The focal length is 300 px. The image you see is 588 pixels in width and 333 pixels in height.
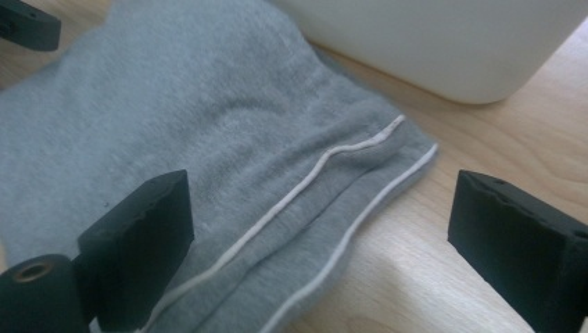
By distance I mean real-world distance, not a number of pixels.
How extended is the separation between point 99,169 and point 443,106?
18.8 cm

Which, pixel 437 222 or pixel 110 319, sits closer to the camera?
pixel 110 319

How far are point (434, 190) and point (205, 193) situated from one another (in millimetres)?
113

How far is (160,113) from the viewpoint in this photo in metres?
0.150

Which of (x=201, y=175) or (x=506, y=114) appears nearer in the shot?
(x=201, y=175)

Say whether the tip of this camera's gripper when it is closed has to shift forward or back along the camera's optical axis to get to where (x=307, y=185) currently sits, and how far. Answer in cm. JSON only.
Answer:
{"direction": "forward", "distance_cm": 2.6}

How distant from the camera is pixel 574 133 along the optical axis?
16.3 centimetres

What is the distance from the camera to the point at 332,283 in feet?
0.440

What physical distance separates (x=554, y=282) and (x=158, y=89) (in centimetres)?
16.8

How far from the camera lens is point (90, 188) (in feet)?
0.444

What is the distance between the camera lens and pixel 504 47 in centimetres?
13.4

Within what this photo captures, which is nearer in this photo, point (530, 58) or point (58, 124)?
point (530, 58)

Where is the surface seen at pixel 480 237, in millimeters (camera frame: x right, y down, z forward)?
(51, 19, 81)

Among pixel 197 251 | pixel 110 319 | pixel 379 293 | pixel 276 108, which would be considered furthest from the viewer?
pixel 276 108

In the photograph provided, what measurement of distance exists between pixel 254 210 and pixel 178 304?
1.85 inches

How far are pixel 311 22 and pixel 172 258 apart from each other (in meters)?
0.162

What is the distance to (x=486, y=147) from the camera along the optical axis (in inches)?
6.45

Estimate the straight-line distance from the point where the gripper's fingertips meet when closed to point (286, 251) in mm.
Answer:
40

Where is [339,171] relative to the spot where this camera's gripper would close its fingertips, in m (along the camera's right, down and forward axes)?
(0.013, -0.004, 0.032)

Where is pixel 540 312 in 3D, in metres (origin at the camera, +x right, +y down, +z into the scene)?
(0.054, 0.032, 0.065)

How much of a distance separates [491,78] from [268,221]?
13.4 cm

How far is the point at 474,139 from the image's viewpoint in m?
0.167

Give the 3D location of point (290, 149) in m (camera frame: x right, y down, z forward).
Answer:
(-0.001, -0.008, 0.143)

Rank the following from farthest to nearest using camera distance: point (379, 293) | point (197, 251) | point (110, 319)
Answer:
1. point (379, 293)
2. point (197, 251)
3. point (110, 319)

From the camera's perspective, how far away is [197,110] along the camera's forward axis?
149 mm

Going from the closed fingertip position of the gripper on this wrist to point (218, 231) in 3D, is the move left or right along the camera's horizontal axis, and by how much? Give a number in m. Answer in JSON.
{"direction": "left", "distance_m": 0.039}

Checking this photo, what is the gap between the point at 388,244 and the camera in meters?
0.145
